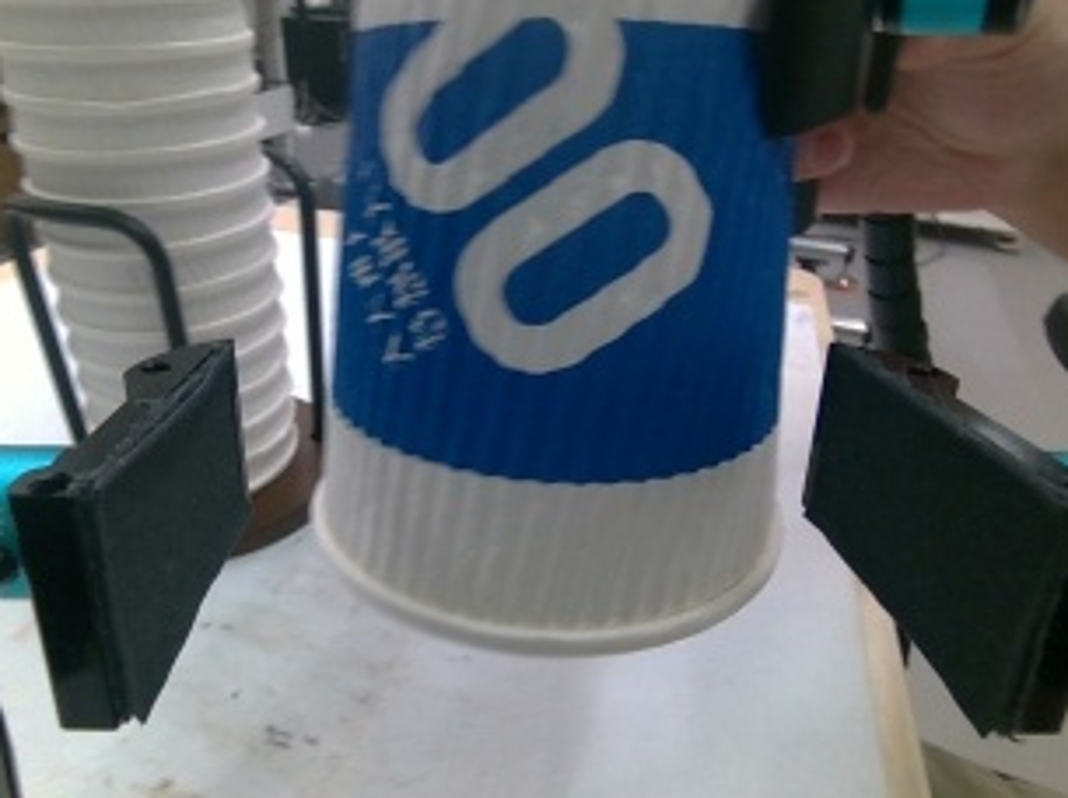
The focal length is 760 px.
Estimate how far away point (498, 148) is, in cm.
7.2
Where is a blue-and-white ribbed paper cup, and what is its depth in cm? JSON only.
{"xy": [548, 516], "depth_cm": 7.9}
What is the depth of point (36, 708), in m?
0.223
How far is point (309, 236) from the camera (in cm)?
28.4
